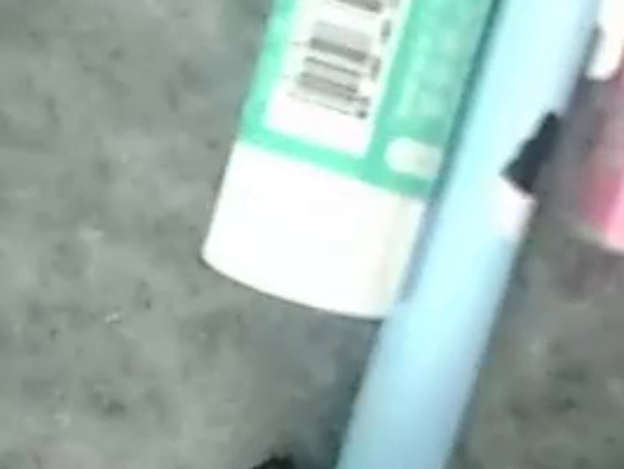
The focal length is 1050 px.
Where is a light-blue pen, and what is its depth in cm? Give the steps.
Position in the image: (425, 308)
Endpoints: (417, 258), (506, 289)
Apparent size = √((506 − 417)² + (289 − 258)²) = 94 px
Actual size ≈ 1.0 cm
Distance from the camera = focal length × actual size ÷ apparent size = 1050 × 1.0 ÷ 94 = 11.2 cm
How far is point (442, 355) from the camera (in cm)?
10.9
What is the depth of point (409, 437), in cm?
11.2
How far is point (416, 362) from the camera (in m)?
0.11
